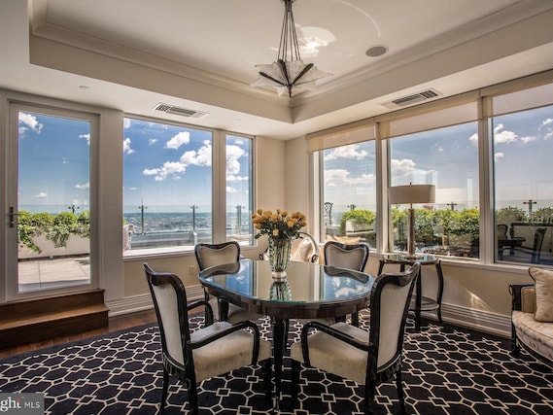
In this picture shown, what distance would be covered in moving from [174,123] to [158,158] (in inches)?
21.5

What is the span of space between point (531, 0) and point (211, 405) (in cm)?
370

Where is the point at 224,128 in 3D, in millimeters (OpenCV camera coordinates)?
(-785, -1207, 4953)

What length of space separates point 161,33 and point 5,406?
3074mm

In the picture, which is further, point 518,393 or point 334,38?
point 334,38

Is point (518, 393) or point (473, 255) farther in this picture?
point (473, 255)

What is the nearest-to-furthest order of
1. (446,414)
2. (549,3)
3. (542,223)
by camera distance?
(446,414)
(549,3)
(542,223)

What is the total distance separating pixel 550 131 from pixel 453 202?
3.61ft

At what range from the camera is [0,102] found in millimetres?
3392

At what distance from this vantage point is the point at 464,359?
2.64 metres

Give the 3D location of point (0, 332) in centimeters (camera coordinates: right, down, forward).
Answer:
(-258, 117, 310)

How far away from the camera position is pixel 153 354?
9.37ft

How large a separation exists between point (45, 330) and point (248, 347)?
2.56 metres

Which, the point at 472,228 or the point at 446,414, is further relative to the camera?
the point at 472,228

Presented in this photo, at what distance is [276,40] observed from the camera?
9.93 feet

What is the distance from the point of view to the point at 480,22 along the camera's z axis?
2.65m

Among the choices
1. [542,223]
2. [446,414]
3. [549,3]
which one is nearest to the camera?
[446,414]

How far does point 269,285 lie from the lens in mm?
2341

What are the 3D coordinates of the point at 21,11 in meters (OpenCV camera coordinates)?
(-1.55, -1.19, 2.01)

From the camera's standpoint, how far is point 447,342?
9.79ft

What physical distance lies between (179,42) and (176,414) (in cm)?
307

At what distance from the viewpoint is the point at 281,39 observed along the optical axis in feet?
9.86

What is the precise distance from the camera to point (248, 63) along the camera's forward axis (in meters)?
3.53
